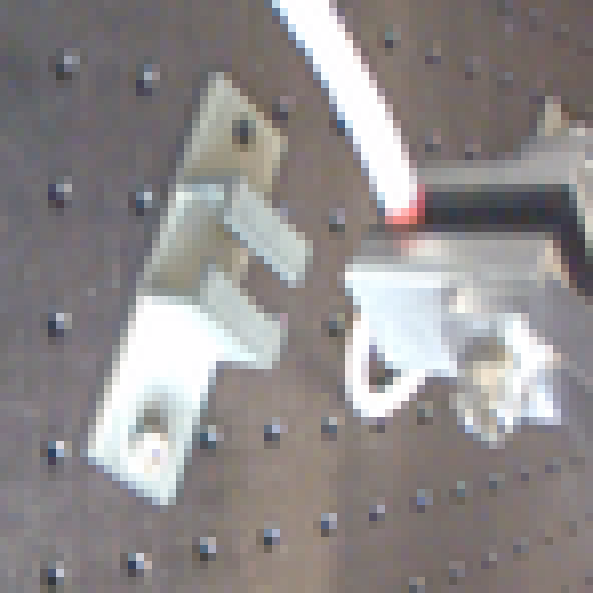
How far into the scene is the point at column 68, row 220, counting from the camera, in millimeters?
about 206 millimeters
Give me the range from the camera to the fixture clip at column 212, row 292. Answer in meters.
about 0.203 meters
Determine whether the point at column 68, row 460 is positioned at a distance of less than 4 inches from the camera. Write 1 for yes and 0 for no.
0
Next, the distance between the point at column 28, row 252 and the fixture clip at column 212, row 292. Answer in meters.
about 0.045 meters
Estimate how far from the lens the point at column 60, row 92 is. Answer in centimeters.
about 20.3 centimeters
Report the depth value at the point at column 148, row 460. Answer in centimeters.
about 21.8 centimeters
